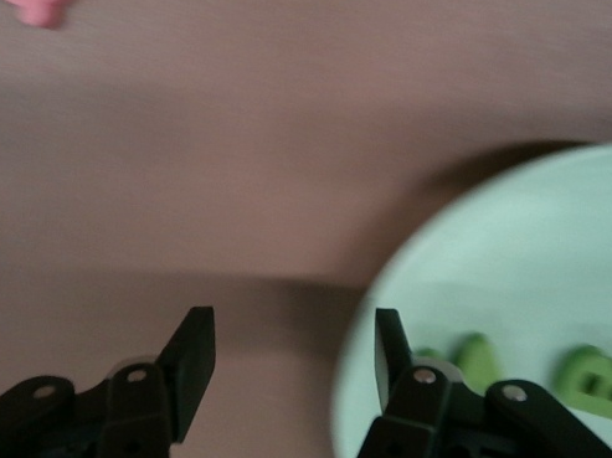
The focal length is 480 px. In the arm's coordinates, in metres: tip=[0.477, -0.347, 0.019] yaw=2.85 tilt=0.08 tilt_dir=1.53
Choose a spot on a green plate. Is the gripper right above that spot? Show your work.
Green plate: pixel (587, 246)
Going straight down, the gripper lands at: (295, 309)
Offset right in the image ≈ 0.114 m
Offset up in the image ≈ 0.026 m
Image right, in the arm's axes = (cos(yaw), sin(yaw)) = (cos(2.85), sin(2.85)) = (-0.958, 0.287)
Image up, in the arm's axes = (-sin(yaw), cos(yaw)) = (-0.287, -0.958)
Move = offset right × image right + offset up × image up = 0.114 × (-0.958, 0.287) + 0.026 × (-0.287, -0.958) = (-0.117, 0.008) m
Target = tip + move = (0.477, -0.347) + (-0.117, 0.008) = (0.360, -0.339) m
Distance to move = √((-0.117)² + 0.008²) = 0.117 m
Lined up (within 0.02 m)? 0.117 ≥ 0.02, so no
